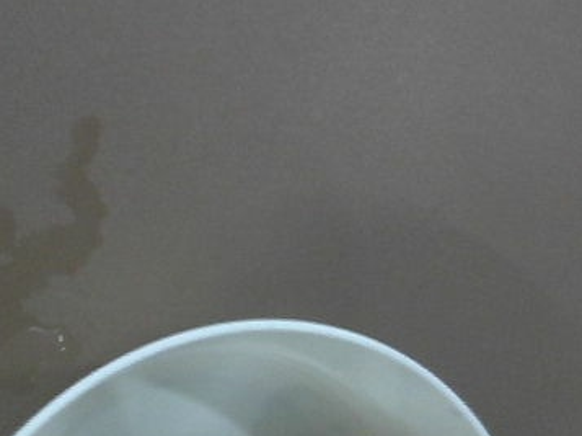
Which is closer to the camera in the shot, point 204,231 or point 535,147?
point 204,231

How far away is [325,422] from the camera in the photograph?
0.587ft

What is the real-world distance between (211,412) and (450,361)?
6.9 cm

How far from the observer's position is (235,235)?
0.589ft

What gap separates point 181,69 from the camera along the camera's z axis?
175 mm

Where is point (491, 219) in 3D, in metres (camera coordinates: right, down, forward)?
(0.054, 0.001, 0.210)

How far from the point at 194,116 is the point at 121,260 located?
3.7 cm

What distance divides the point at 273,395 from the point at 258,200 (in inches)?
1.83

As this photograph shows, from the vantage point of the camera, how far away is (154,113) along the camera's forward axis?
0.17 metres

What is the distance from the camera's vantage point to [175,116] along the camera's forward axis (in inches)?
6.86

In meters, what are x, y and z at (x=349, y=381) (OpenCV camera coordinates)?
(0.013, 0.037, 0.174)

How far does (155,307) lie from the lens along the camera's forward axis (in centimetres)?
17.1

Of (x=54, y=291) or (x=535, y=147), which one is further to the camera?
(x=535, y=147)

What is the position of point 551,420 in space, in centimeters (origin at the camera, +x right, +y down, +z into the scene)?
(7.4, 5.7, 21.7)

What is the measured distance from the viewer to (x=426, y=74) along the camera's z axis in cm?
20.2

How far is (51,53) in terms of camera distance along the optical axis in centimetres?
16.4

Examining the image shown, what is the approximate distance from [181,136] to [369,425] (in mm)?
80

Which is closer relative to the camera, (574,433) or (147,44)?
(147,44)

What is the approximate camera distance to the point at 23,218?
16.0 centimetres

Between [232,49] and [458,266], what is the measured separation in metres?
0.08

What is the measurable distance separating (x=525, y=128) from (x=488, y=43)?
0.03 metres
